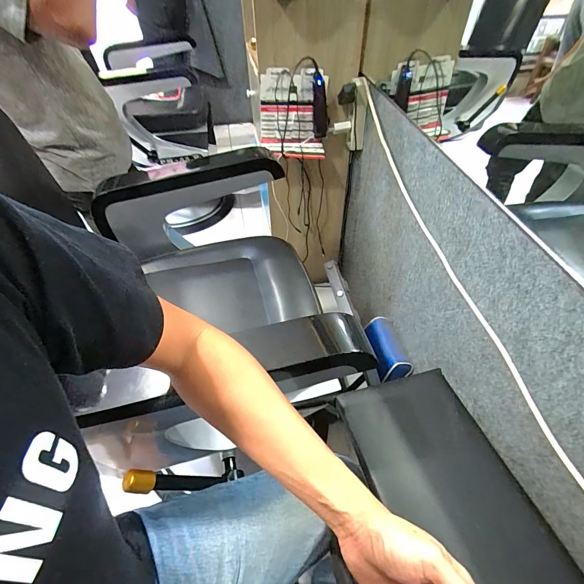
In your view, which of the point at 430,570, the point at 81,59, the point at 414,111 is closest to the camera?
the point at 430,570

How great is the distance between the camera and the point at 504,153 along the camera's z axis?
3.145ft

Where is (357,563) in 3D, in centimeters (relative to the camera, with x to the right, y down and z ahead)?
(5.9, 24.4, 31.0)

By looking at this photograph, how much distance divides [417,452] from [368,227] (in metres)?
0.78

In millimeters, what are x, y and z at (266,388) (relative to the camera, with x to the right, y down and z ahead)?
(-28, 107, 381)

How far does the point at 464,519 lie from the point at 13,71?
3.688 ft

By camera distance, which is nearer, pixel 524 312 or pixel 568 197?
pixel 524 312

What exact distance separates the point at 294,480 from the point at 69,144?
2.972 feet

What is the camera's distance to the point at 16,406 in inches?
8.10

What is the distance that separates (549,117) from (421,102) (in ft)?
1.57

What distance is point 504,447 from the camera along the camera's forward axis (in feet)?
2.08

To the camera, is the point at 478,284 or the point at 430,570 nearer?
the point at 430,570

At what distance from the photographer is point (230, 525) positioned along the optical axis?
500mm

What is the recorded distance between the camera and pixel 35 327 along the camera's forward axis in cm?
23.5

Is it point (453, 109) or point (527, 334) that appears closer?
point (527, 334)

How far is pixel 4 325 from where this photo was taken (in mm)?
210

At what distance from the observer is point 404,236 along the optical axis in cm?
93.0

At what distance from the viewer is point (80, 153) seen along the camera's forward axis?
85.2 centimetres

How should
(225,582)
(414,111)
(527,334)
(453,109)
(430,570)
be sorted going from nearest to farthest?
1. (430,570)
2. (225,582)
3. (527,334)
4. (414,111)
5. (453,109)

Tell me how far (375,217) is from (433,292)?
1.199 feet

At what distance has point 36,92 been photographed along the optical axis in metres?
0.74

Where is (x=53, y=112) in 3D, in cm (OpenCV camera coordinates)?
(-53.4, -40.3, 77.2)

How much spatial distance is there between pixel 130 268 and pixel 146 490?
14.24 inches
